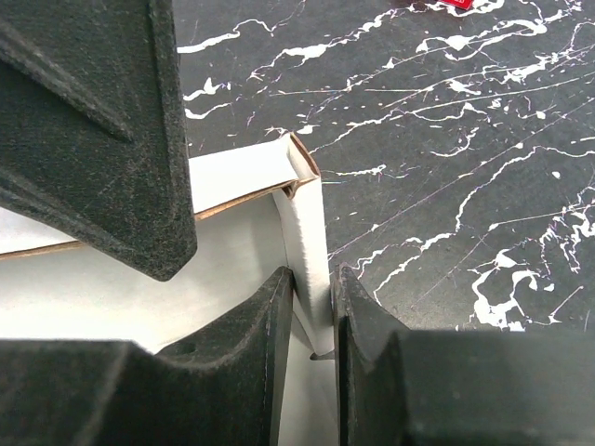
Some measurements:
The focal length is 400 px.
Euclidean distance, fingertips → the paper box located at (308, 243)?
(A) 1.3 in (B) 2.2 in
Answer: A
